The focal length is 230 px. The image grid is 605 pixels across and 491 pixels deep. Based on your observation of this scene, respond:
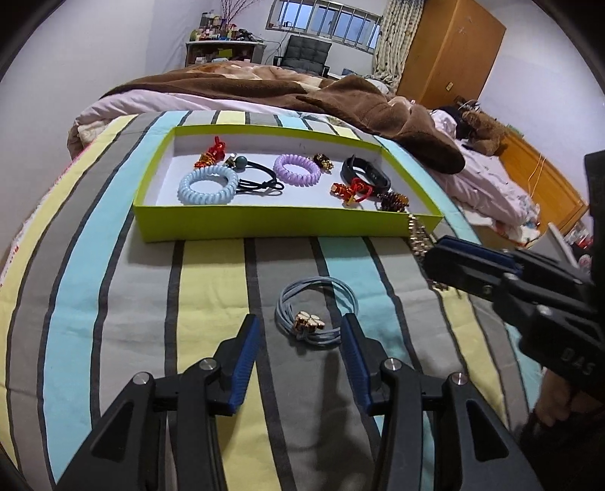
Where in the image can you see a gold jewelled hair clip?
[418, 234]

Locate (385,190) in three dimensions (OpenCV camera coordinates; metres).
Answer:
(0.100, -0.081, 0.250)

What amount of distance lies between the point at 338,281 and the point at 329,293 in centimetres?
1.2

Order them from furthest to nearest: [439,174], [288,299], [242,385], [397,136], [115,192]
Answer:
[439,174] > [397,136] > [115,192] > [288,299] > [242,385]

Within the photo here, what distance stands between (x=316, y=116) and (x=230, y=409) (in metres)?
0.627

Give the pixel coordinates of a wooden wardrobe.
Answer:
(449, 52)

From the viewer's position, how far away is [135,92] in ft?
1.276

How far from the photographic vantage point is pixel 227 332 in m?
0.125

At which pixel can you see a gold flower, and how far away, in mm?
(308,323), 129 mm

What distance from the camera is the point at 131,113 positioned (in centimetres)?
38.7

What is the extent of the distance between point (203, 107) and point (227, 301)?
53.7cm

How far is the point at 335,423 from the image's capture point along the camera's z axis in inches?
4.06

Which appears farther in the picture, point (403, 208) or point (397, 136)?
point (397, 136)

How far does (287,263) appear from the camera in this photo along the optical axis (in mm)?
167

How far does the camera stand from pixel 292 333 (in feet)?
0.438

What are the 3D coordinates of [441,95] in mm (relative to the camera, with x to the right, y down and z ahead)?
(1231, -1428, 1343)

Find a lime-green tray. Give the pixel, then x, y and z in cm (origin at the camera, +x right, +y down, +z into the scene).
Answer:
[264, 224], at (-2.4, -2.5, 16.2)

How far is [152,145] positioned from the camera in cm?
22.8

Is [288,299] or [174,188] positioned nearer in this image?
[288,299]

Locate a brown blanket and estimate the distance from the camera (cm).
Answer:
(340,94), 62.8 cm

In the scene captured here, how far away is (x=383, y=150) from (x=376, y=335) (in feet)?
0.864

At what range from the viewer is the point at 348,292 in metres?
0.162
